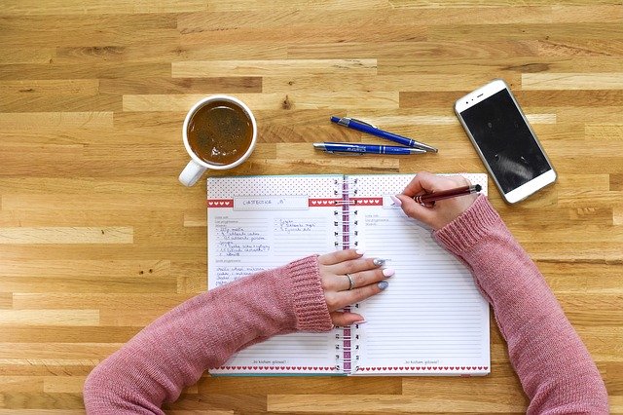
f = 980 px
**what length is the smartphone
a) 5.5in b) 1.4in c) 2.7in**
a)

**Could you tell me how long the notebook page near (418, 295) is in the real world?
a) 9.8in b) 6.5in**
a)

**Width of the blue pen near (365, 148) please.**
0.4in

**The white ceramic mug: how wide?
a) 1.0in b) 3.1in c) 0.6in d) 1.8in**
b)

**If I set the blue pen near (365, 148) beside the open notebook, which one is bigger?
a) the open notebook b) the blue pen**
a)

